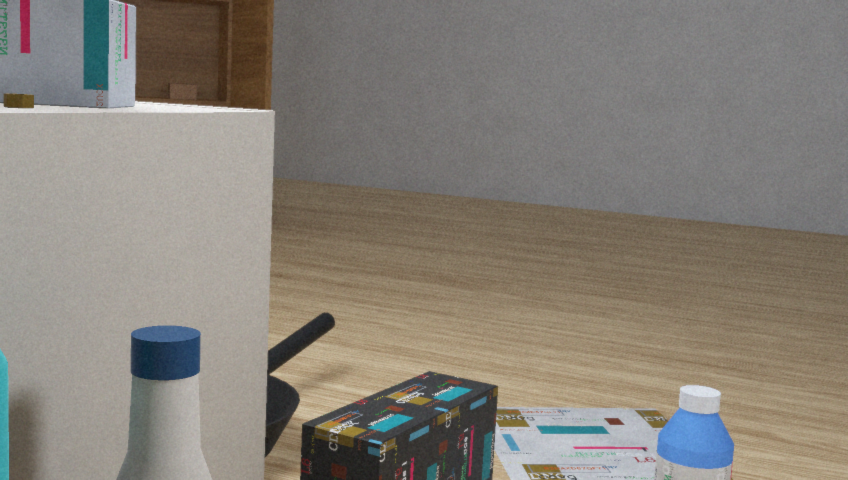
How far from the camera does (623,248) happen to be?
7.743 ft

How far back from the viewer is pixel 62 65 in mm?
563

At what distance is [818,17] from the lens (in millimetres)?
2784

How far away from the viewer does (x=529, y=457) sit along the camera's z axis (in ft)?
3.221

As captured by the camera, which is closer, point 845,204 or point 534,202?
point 845,204

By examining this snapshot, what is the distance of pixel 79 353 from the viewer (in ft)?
1.693

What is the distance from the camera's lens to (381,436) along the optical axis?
2.357 feet

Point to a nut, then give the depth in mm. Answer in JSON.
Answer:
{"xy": [18, 100], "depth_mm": 512}

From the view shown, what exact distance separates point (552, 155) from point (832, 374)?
6.134 ft

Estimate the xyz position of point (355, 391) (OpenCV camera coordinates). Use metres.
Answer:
(-0.077, 0.171, 1.164)

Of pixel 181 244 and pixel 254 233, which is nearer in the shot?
pixel 181 244

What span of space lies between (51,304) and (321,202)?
2.459 meters

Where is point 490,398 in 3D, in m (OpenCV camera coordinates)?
(0.055, 0.130, 0.847)

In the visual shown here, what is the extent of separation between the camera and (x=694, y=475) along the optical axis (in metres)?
0.766

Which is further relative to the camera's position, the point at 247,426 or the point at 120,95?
the point at 247,426

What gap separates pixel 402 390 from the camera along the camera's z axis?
82.9 centimetres

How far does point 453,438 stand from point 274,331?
0.663 metres

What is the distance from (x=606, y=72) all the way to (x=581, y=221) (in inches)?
20.35
